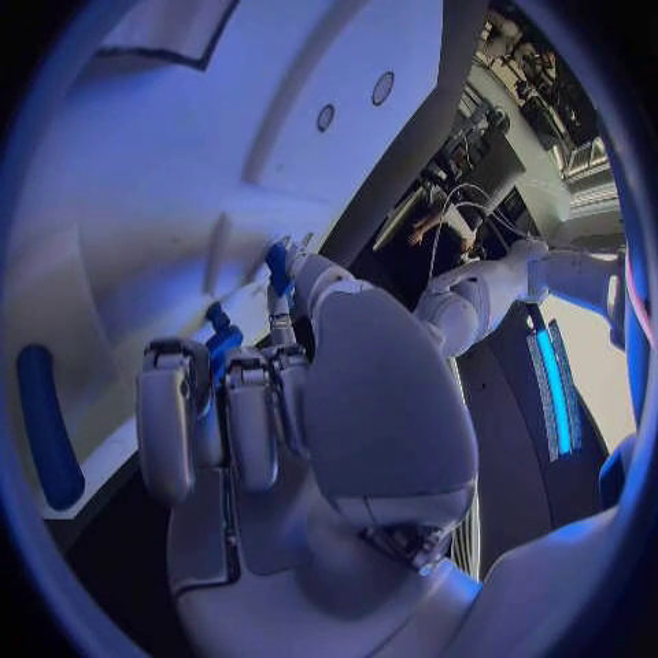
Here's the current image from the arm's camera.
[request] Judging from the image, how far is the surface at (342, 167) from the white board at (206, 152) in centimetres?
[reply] 10.7
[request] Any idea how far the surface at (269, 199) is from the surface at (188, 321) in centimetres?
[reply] 8.6
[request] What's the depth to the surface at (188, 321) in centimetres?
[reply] 11.0
